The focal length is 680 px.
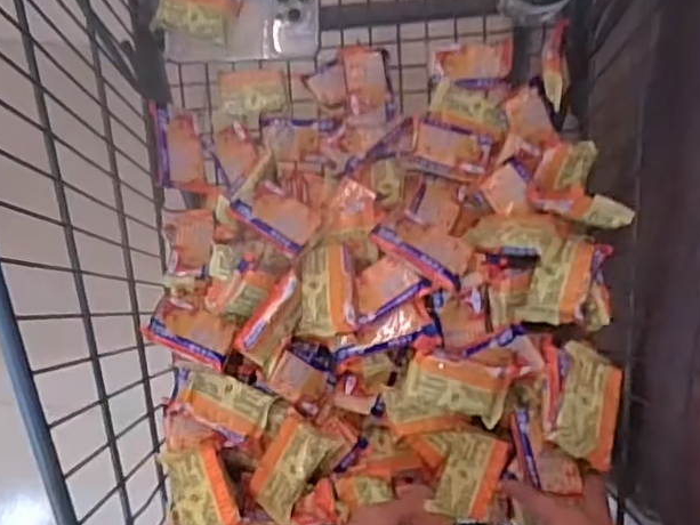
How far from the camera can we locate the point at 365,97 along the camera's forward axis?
582 millimetres

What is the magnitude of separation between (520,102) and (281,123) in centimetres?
20.8

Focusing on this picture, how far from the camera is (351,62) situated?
0.602 meters

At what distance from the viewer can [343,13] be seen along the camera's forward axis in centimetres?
64.6

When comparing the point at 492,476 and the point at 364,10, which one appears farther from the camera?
the point at 364,10

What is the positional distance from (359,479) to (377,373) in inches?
3.45

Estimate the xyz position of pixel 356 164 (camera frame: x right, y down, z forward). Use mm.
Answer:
(5, -86, 600)

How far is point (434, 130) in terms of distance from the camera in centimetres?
58.8

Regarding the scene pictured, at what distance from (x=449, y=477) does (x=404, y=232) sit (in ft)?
0.666

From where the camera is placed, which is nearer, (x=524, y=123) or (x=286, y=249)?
(x=286, y=249)

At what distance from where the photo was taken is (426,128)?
1.936 feet

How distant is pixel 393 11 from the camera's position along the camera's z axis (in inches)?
25.49

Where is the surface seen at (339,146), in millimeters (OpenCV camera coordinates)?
(-10, -103, 601)

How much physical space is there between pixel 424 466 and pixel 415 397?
9.0cm

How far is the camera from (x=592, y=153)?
0.584 meters

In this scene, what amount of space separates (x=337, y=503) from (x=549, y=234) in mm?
272

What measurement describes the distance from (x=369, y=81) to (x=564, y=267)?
0.224 metres

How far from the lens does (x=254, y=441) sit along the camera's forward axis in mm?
530

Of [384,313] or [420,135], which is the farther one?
[420,135]

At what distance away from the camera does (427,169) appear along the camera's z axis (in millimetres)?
590

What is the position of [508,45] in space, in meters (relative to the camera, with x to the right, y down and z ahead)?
(0.142, -0.197, 0.629)
